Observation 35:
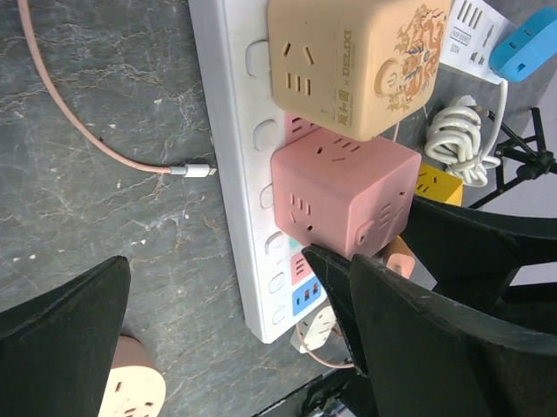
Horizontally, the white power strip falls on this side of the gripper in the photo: right
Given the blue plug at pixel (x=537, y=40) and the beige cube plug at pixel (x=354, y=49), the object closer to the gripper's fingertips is the beige cube plug.
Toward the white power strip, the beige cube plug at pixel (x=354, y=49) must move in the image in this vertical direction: down.
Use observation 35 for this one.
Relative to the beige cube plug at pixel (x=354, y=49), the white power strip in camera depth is farther.
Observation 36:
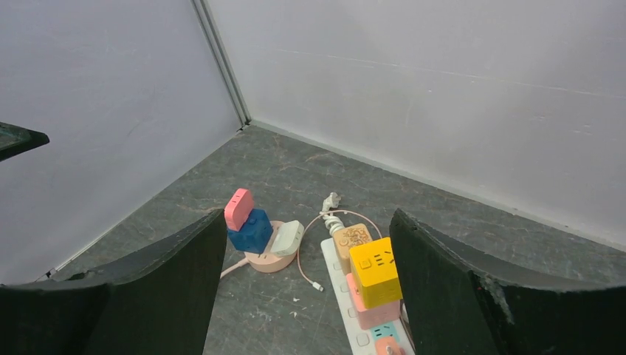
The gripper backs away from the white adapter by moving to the right.
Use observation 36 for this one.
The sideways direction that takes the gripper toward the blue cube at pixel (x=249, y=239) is left.
